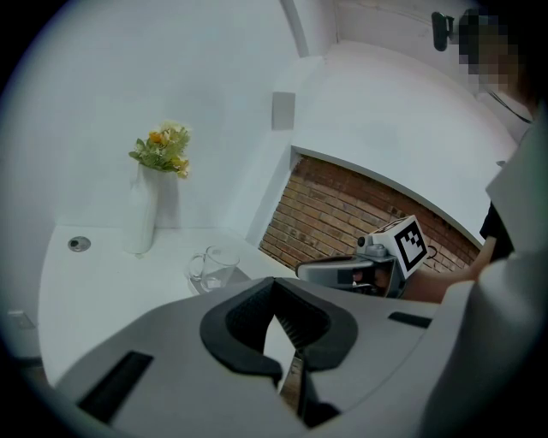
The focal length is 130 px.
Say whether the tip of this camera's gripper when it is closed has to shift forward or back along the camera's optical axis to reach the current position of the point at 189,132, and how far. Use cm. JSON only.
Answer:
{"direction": "forward", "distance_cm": 11.9}

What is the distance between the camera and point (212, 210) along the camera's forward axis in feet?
2.09

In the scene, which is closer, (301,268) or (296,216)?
(301,268)

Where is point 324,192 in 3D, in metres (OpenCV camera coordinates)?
(0.334, -0.170, 0.798)

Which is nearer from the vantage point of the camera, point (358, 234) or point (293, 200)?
point (358, 234)

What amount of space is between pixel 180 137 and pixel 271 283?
1.078 ft

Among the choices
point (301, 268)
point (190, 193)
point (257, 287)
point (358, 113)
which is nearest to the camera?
point (257, 287)

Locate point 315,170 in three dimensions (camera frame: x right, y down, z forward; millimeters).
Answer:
(286, -323, 826)

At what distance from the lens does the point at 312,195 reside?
82.3 cm

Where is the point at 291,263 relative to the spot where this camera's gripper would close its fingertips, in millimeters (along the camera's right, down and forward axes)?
(114, 251, 730)

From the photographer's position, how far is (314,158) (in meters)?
0.83

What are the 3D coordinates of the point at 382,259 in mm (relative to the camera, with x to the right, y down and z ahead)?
(138, 53, 131)

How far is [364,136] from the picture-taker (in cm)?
58.1

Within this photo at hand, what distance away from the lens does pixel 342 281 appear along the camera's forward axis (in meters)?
0.13

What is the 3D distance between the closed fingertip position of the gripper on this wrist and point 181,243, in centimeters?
46.4

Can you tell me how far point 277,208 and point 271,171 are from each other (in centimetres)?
27.4

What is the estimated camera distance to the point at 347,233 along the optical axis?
2.403 ft

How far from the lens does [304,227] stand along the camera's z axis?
828 mm

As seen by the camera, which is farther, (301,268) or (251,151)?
(251,151)

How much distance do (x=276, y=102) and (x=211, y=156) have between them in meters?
0.51

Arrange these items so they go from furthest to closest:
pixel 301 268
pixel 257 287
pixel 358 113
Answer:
pixel 358 113 > pixel 301 268 > pixel 257 287

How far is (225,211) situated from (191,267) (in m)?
0.44

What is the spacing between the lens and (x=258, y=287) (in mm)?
88

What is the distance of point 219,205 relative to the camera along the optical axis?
0.67 metres

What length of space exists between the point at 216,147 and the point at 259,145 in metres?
0.31

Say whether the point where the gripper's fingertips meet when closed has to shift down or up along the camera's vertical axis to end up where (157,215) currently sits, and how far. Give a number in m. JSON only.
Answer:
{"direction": "up", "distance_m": 0.065}

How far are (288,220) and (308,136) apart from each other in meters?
0.56
